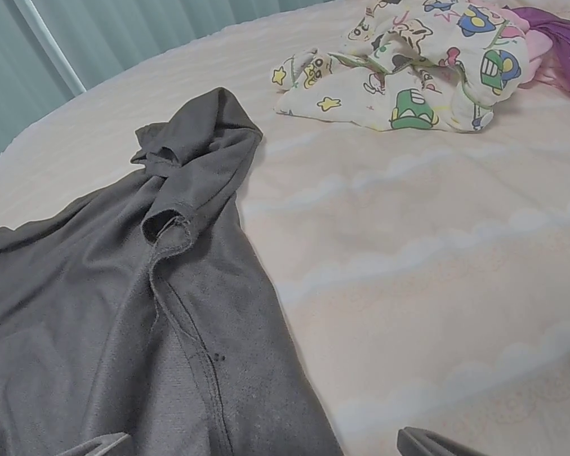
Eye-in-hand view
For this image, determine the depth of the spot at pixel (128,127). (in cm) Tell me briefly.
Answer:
44.5 cm or so.
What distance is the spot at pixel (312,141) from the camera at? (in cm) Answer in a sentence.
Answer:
The depth is 26.5 cm.
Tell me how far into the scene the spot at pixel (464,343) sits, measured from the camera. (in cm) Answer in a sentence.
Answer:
I'd estimate 12.2 cm.
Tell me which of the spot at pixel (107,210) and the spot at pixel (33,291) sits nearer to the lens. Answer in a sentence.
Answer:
The nearer one is the spot at pixel (33,291).
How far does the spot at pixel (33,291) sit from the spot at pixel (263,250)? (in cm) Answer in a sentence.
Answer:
I'd say 21.5 cm.
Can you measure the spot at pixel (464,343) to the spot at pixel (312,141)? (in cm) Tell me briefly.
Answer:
20.3 cm or so.
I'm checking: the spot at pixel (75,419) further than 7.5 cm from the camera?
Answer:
Yes
